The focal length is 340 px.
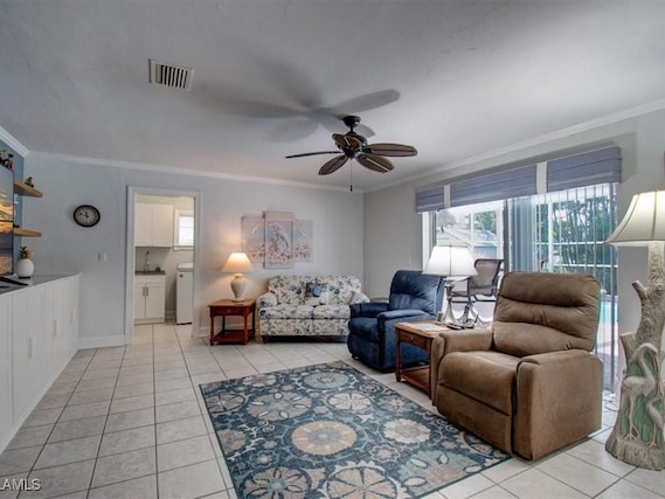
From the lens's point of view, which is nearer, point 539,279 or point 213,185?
point 539,279

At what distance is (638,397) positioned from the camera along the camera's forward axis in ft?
6.39

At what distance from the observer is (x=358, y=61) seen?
206 cm

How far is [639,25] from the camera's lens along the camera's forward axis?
5.65 ft

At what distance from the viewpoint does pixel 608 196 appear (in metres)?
2.89

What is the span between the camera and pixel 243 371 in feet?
11.2

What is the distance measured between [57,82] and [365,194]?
175 inches

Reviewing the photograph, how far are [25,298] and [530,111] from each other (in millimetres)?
4076

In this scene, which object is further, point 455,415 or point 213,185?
point 213,185

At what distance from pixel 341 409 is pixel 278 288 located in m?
2.67

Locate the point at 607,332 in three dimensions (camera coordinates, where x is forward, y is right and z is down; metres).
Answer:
(2.91, 2.39, 0.72)

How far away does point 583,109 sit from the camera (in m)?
2.68

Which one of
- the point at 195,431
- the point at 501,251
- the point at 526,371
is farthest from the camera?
the point at 501,251

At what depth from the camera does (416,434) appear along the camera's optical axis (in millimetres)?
2218

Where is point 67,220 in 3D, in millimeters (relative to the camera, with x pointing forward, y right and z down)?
(4107, -3228, -356)

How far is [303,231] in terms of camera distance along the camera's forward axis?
5444 mm

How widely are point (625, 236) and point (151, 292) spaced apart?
610 centimetres

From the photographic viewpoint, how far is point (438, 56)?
201 cm

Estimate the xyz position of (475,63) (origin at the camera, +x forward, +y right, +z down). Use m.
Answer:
(2.08, 0.89, -1.15)

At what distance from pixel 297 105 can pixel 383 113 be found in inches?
28.7

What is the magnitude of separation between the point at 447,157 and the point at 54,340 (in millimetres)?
4481

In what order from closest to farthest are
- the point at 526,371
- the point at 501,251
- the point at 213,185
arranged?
the point at 526,371
the point at 501,251
the point at 213,185

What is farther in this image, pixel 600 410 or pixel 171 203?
pixel 171 203
